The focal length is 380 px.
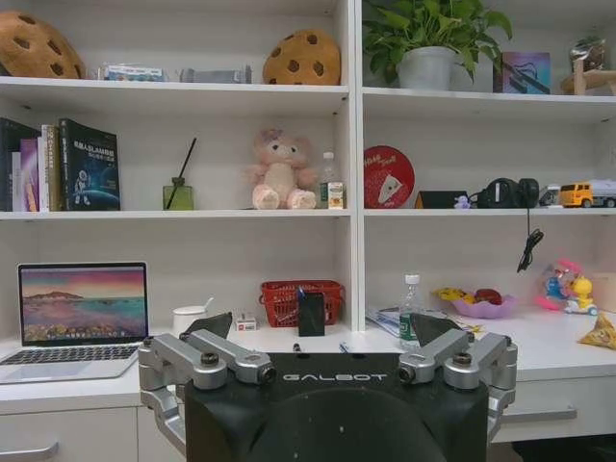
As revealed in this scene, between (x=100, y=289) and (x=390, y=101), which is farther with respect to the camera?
(x=390, y=101)

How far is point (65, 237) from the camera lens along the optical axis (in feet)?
3.90

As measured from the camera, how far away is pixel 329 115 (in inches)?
49.16

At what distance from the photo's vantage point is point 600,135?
1363 millimetres

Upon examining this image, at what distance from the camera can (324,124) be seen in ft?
4.19

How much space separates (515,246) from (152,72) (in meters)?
1.32

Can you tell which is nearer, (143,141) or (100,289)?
(100,289)

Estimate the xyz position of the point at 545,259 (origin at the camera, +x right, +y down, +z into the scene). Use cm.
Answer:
(88.4, 9.1, 137.6)

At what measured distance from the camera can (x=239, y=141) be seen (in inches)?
48.86

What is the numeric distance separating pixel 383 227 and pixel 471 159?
0.41m

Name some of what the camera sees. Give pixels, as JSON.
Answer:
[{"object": "bottle", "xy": [411, 310]}]

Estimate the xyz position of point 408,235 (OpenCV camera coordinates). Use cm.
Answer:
(36.4, 0.3, 131.6)

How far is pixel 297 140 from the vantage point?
121.0 centimetres

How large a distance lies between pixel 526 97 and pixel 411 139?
35.6 cm

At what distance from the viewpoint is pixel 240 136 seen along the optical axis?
1241 mm

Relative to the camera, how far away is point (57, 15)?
1160mm

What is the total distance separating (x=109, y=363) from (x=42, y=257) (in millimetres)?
594
